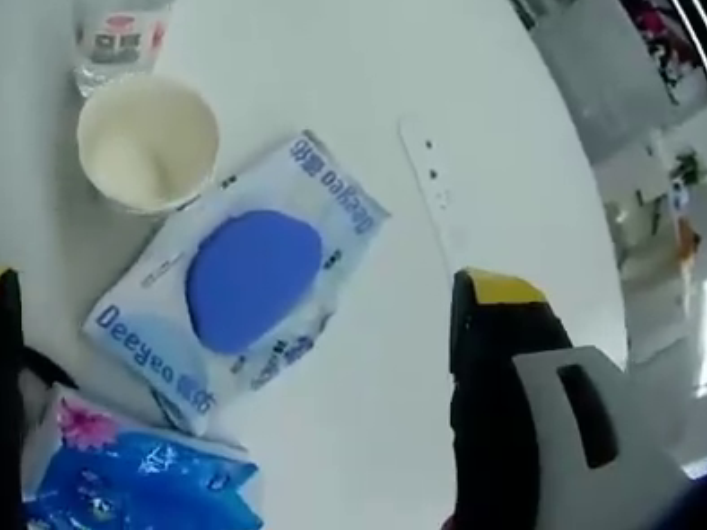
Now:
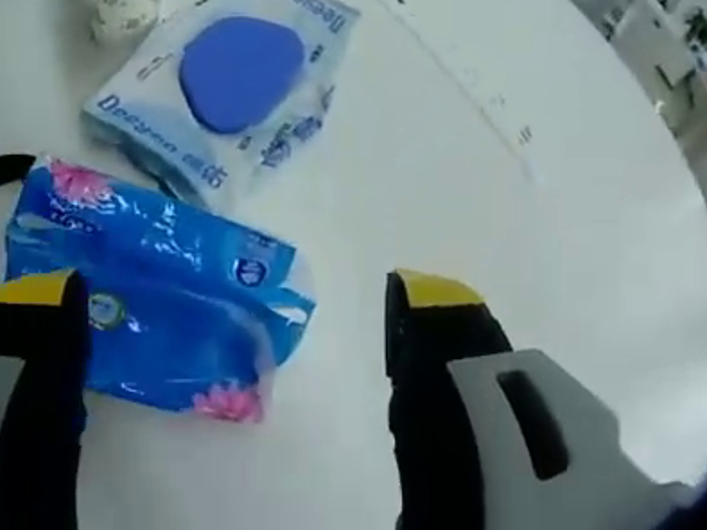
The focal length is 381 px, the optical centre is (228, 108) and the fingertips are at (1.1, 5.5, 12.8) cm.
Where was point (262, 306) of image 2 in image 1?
[223, 517]
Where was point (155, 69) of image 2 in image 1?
[162, 274]
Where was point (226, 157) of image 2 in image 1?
[218, 380]
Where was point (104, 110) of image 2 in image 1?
[103, 328]
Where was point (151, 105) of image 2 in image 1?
[153, 317]
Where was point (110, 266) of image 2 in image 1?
[111, 490]
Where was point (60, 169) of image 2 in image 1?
[70, 420]
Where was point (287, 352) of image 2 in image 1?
out of view
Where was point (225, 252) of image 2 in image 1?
[201, 477]
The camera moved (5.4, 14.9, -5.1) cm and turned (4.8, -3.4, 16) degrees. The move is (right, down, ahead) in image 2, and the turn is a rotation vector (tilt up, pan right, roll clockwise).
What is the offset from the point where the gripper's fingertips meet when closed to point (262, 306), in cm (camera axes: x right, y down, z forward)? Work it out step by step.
Same point in image 1: (223, 517)
Lens distortion: too large to triangulate
Depth ≈ 13.4 cm
Right of the camera ≈ 1.3 cm
Down from the camera ≈ 7.7 cm
Offset = (right, down, depth) - fingertips = (1.3, 7.7, 13.4) - (1.1, 5.5, 12.8) = (0.2, 2.2, 0.6) cm
Would closing now pinch that exact spot? no
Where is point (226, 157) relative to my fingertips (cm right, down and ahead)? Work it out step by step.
Same point in image 1: (218, 380)
Lens distortion: too large to triangulate
Depth ≈ 22.6 cm
Right of the camera = (x - centre x) × depth / focal length = (226 - 228) × 22.6 / 381 = -0.1 cm
Down from the camera = (y - centre y) × depth / focal length = (157 - 108) × 22.6 / 381 = 2.9 cm
Offset = (right, down, depth) - fingertips = (-0.1, 2.9, 22.6) - (1.1, 5.5, 12.8) = (-1.2, -2.6, 9.8) cm
Would closing now pinch that exact spot? no
